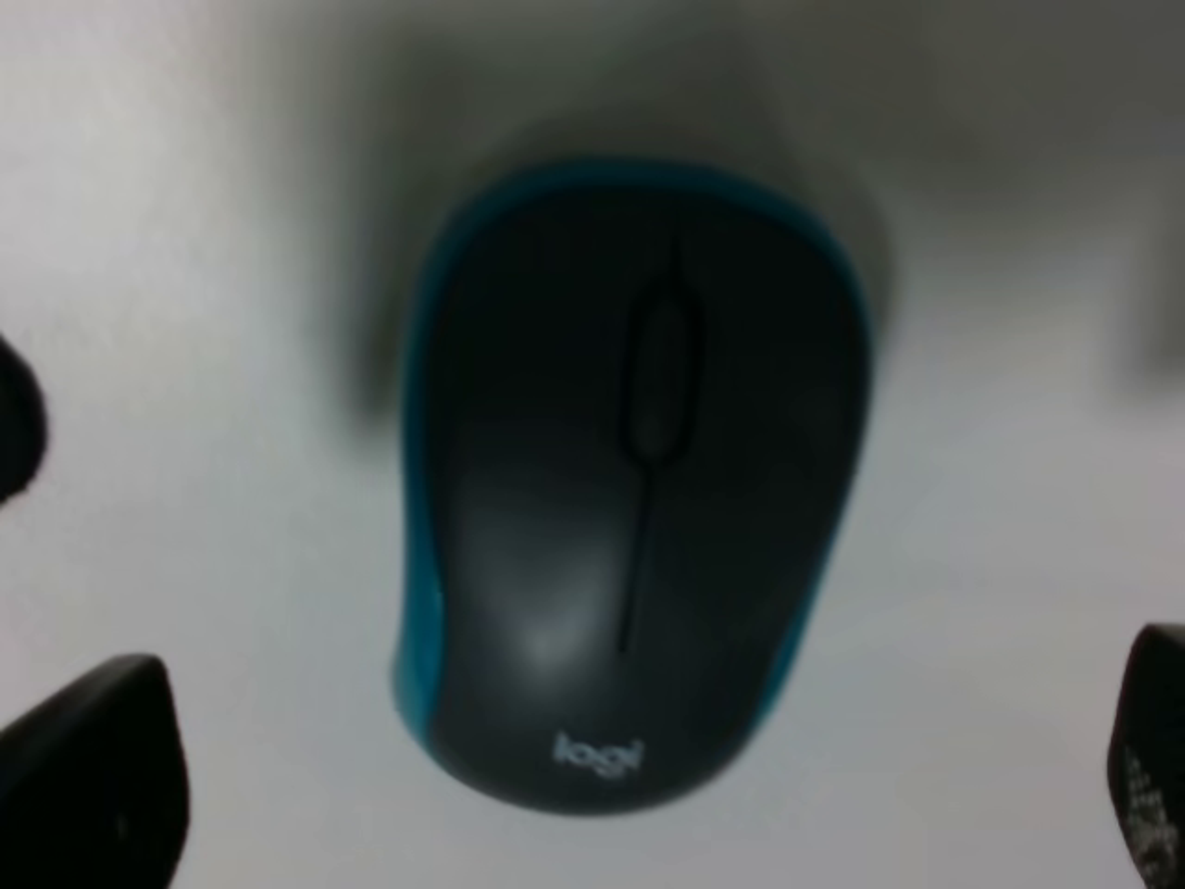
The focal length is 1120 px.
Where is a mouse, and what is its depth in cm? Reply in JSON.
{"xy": [639, 360], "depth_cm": 12.5}
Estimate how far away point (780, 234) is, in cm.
12.9
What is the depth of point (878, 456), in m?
0.166
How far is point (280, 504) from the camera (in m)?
0.164
